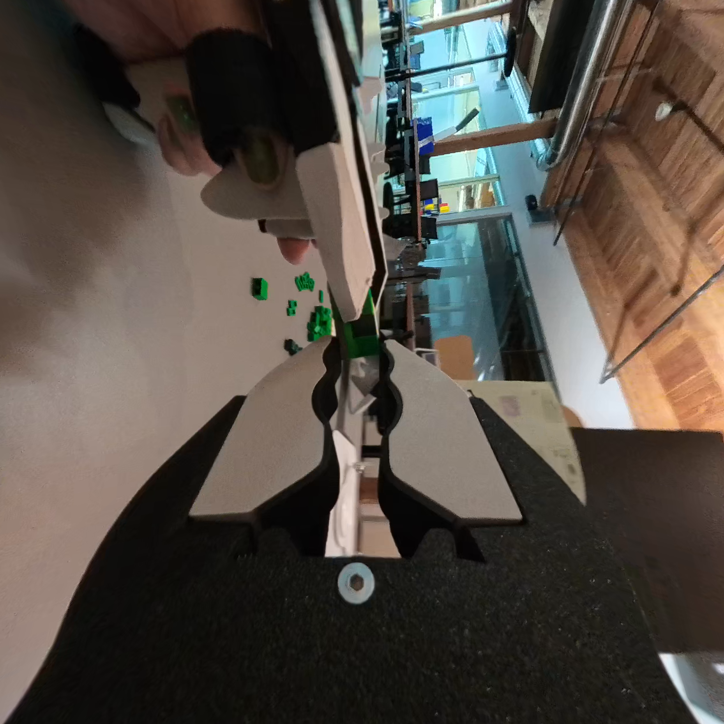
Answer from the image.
Q1. camera to the spot at (622, 41) distance pls
No need to be exact. Reply in plain English.
A1. It's 3.6 m away.

Q2. Depth estimate for the spot at (548, 32), please. No need to be exact. Reply in plain English.
A2. 3.7 m, roughly.

Q3. the spot at (563, 340) further than 8 m from cam
(yes/no)
A3. No

